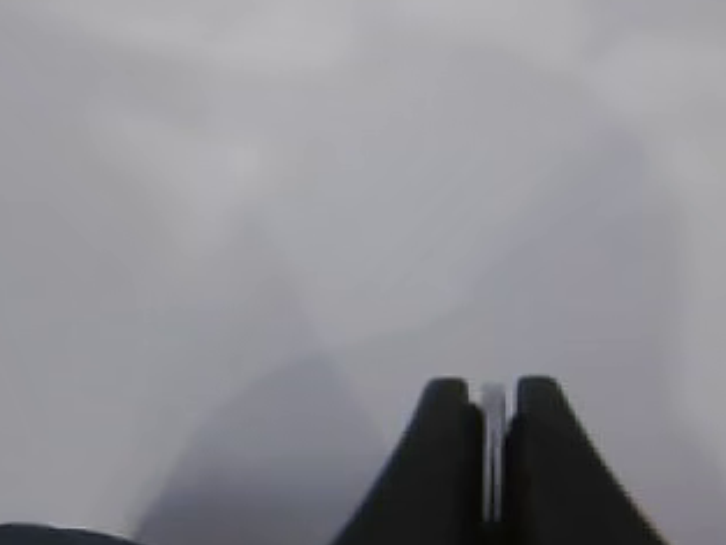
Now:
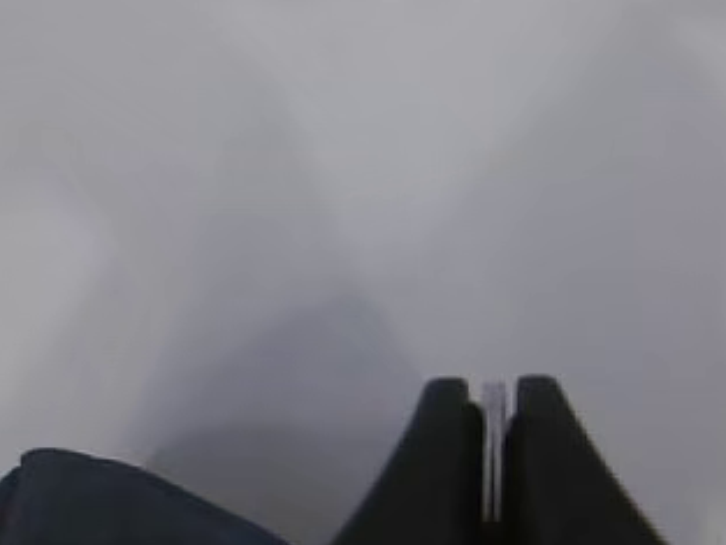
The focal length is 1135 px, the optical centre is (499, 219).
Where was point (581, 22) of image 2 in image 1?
[505, 99]
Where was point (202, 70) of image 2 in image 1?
[151, 155]
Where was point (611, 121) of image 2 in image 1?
[537, 190]
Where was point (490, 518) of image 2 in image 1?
on the gripper
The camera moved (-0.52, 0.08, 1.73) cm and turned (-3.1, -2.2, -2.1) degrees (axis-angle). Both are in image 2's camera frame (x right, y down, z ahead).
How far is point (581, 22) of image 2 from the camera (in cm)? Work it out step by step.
Match in image 1: (505, 99)
Lens distortion: small
Corrected for the turn = (505, 99) rotated by (3.1, 2.2, 2.1) degrees = (554, 37)
Shift in x = 554 - 581 = -27 px
Pixels from centre = 554 - 499 = 55 px
Depth = (focal length · move right - pixels from centre · move ahead) / shift = (1135 · (-0.52) - 55 · 1.73) / (-27) = (-590.2 - 95.15) / (-27) = -685.35 / (-27) = 25.4 cm
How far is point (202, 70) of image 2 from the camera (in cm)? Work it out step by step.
Match in image 1: (151, 155)
Lens distortion: small
Corrected for the turn = (151, 155) rotated by (3.1, 2.2, 2.1) degrees = (200, 82)
Shift in y = 82 - 70 = 12 px
Pixels from centre = 82 - 219 = -137 px
Depth = (focal length · move down - pixels from centre · move ahead) / shift = (1135 · 0.08 - (-137) · 1.73) / 12 = (90.8 - (-237.01)) / 12 = 327.81 / 12 = 27.3 cm
